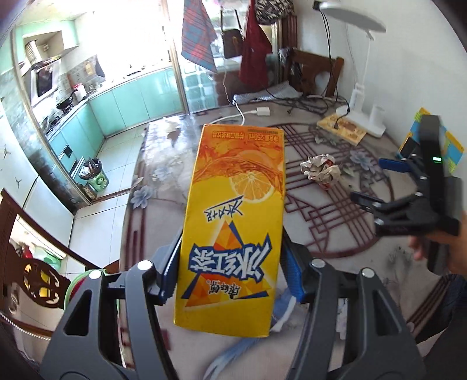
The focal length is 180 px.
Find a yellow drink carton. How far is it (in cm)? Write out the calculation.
Location: (232, 230)
Edges: (184, 223), (281, 235)
Apparent size = √((281 - 184)² + (235 - 223)²) = 98 px
Real size ≈ 5.3 cm
Depth = focal length · real size / apparent size = 180 · 5.3 / 98 = 9.7 cm
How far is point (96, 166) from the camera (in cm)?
137.1
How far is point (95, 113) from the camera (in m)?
1.95
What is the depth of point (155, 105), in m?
2.24
